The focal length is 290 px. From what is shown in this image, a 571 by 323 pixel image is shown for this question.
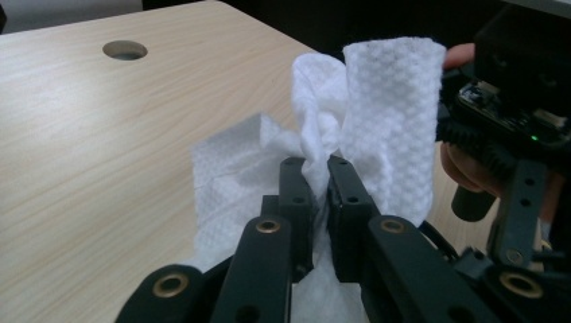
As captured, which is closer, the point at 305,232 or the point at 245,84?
the point at 305,232

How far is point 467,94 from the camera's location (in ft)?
0.48

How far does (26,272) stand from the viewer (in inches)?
6.94

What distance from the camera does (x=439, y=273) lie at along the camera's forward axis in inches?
2.06

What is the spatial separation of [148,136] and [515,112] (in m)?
0.27

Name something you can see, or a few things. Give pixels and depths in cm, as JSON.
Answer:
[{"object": "wipe", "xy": [391, 115], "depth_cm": 9.8}]

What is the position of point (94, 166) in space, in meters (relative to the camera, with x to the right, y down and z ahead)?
(-0.156, 0.004, 0.238)

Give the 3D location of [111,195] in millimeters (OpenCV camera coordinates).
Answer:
(-135, 26, 224)

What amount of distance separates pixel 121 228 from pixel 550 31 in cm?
25.9

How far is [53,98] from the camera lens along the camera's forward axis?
0.28 metres

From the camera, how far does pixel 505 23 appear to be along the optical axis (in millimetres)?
123

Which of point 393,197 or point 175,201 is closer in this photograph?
point 393,197

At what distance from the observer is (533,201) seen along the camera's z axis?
0.11 m

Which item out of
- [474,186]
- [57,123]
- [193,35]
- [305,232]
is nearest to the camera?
[305,232]

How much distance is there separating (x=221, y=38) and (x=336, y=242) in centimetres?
43.1

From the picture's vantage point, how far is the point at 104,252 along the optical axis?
19.5 cm

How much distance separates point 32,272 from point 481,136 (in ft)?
0.87

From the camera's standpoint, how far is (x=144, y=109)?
0.30 metres
